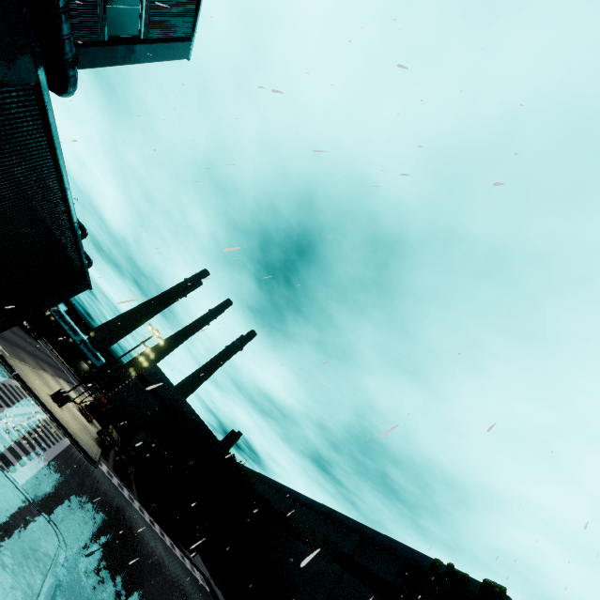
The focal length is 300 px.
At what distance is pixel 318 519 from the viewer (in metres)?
28.8

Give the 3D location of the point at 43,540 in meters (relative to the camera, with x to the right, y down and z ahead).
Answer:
(-7.31, 6.87, 8.56)

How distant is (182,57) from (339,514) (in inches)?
1390

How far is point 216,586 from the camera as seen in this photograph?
1165 inches

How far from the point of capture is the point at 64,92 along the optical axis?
11667 mm

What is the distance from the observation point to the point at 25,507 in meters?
9.04

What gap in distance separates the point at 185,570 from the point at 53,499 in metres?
17.6

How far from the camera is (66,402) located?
26.5 metres

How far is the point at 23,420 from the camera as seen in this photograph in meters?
16.1

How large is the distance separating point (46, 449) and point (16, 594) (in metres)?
12.5

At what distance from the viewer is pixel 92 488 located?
17958mm

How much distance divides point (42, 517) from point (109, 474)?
1956cm

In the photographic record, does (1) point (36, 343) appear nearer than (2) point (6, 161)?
No

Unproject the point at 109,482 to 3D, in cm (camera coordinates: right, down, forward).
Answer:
(-1479, 1416, 2330)

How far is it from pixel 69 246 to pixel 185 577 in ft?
85.0

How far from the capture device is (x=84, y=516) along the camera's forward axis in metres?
13.6

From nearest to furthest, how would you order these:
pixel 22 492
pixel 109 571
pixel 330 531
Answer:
pixel 22 492 → pixel 109 571 → pixel 330 531

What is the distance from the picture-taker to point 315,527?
1115 inches

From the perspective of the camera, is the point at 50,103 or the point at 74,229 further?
the point at 74,229

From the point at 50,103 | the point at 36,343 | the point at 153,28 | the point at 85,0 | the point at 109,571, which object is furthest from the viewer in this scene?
the point at 36,343

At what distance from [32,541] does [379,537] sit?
23257 millimetres

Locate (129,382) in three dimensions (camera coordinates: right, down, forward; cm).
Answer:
(-2688, 1304, 4726)

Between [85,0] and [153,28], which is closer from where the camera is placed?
[85,0]
